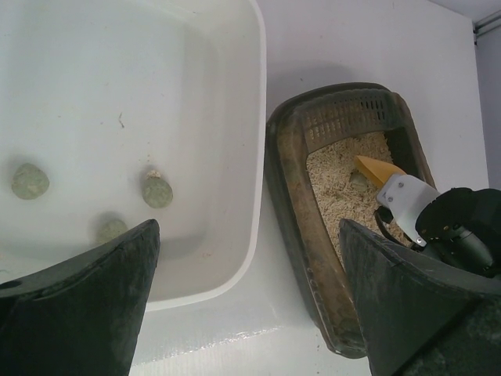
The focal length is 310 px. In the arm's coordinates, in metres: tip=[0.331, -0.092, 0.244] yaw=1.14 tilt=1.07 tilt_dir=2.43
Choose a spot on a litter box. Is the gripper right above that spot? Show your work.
Litter box: pixel (120, 89)
Where the gripper would land: (161, 227)
Gap right in the picture ≈ -0.051 m
Gap up in the picture ≈ 0.156 m
Picture right, in the arm's axes = (cos(yaw), sin(yaw)) = (cos(1.14), sin(1.14)) = (0.418, 0.909)
Picture up, in the arm's axes = (-sin(yaw), cos(yaw)) = (-0.909, 0.418)
Move = gap right * picture right + gap up * picture up = -0.051 * (0.418, 0.909) + 0.156 * (-0.909, 0.418) = (-0.163, 0.019) m
Goal = tip + move = (0.331, -0.092) + (-0.163, 0.019) = (0.168, -0.073) m
Length of the move = sqrt((-0.163)^2 + 0.019^2) = 0.164 m
Lined up (within 0.02 m)? 0.164 >= 0.02, so no
